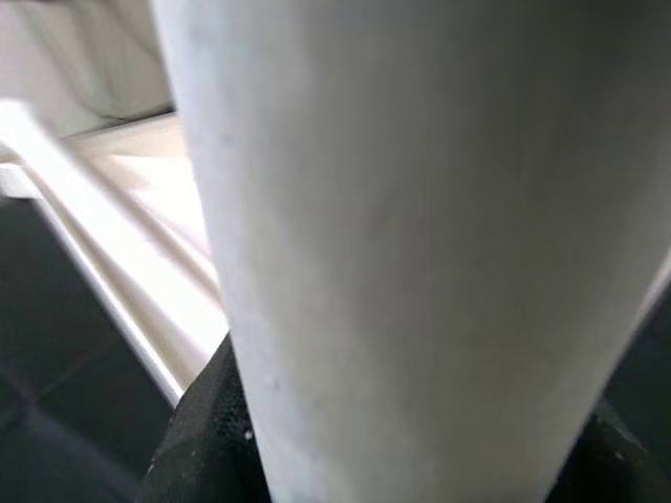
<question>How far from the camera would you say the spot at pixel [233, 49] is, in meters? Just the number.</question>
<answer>0.040</answer>
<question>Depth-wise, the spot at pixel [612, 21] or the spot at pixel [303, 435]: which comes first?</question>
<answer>spot at pixel [612, 21]</answer>
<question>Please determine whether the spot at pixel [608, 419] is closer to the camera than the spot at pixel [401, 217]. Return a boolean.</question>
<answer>False</answer>
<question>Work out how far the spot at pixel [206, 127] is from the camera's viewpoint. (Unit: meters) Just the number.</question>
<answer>0.045</answer>
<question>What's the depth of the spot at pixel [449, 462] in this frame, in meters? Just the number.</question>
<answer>0.060</answer>
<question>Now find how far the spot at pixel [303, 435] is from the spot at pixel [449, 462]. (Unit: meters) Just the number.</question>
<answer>0.021</answer>
